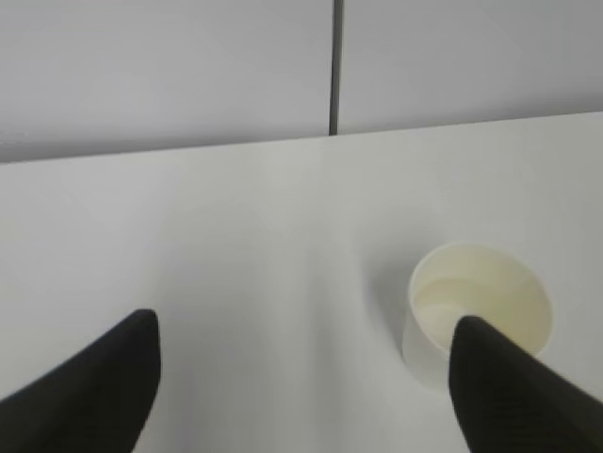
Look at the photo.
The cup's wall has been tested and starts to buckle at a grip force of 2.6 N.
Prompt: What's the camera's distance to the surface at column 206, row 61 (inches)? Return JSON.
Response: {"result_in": 15}

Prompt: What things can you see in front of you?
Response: A cream cup, a white surface, grey panels and dark gripper fingers.

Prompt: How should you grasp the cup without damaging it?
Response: Close your fingers gently around its sides so that the thin wall isn't crushed.

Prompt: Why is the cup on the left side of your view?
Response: It isn't; it's on the right side.

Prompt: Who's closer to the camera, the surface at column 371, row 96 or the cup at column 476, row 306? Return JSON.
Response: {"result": "cup at column 476, row 306"}

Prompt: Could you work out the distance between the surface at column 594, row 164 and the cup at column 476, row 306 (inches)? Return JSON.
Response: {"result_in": 8}

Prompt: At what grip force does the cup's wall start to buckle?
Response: The cup's wall starts to buckle at a grip force of 2.6 N.

